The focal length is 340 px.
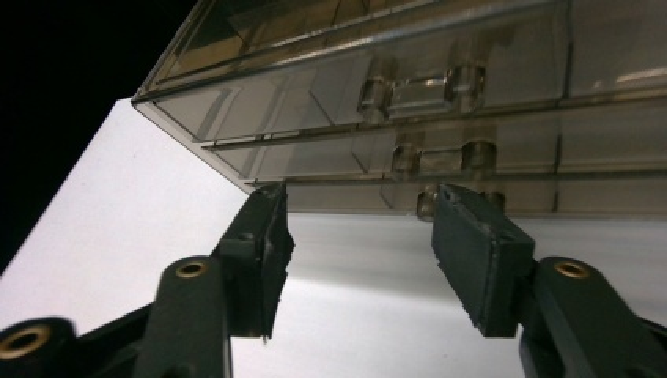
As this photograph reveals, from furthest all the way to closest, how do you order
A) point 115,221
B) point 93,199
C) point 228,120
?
point 93,199
point 115,221
point 228,120

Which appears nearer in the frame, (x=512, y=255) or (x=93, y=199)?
(x=512, y=255)

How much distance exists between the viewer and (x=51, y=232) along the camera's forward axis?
0.35 m

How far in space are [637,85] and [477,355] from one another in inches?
4.10

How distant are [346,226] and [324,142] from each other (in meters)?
0.07

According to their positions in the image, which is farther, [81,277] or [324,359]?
[81,277]

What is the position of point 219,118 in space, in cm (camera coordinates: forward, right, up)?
(14.0, -4.6, 2.8)

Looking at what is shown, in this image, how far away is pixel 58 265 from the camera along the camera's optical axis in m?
0.31

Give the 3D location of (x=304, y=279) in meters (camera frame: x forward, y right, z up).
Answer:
(0.185, -0.016, -0.049)

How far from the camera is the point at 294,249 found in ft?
0.65

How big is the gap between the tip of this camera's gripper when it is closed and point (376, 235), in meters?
0.07

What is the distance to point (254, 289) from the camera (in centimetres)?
7.1

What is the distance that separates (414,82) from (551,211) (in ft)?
0.29

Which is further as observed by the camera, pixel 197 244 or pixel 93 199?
pixel 93 199

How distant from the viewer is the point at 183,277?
63 millimetres

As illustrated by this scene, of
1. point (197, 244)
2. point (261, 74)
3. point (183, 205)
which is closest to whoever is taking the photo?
point (261, 74)

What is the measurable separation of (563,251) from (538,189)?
0.096 feet

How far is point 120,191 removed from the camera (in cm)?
32.5

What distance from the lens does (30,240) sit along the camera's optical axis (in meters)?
0.36

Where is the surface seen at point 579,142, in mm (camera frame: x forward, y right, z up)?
(103, 75, 14)

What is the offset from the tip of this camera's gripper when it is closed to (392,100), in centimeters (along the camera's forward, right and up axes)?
(-1.4, 0.8, 3.2)

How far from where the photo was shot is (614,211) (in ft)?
0.42

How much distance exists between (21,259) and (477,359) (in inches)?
17.11

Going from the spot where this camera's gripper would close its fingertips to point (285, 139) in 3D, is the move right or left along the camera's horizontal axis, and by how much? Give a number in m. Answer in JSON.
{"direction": "left", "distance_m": 0.028}

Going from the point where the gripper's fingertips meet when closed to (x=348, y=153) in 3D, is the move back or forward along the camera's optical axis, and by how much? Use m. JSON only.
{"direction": "forward", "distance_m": 0.027}

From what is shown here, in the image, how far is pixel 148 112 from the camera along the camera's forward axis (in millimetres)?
145

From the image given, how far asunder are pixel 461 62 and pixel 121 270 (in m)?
0.28
